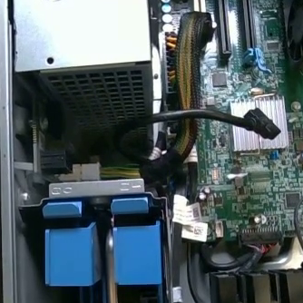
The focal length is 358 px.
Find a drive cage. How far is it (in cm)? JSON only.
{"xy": [92, 190], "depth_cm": 16.6}
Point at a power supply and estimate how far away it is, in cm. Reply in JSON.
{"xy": [81, 36], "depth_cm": 16.3}
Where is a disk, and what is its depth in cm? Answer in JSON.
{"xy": [139, 246], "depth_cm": 16.2}
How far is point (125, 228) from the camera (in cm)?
16.3
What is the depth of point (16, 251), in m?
0.16
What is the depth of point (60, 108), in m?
0.20
